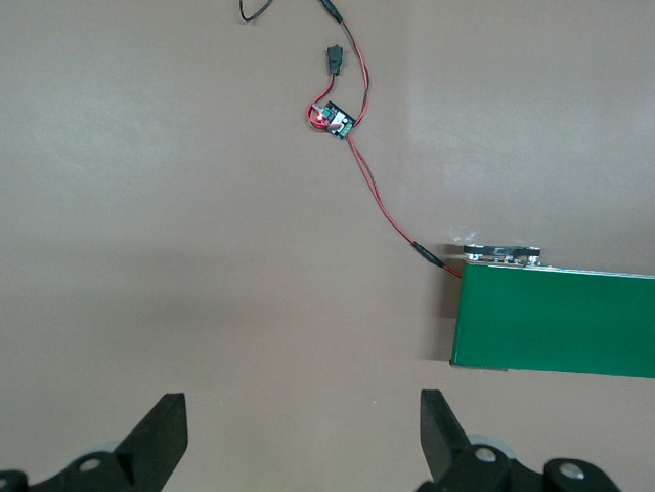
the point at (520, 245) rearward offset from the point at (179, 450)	0.47m
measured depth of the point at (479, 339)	0.57m
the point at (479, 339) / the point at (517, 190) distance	0.23m
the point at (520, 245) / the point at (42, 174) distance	0.73m
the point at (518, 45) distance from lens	0.57m
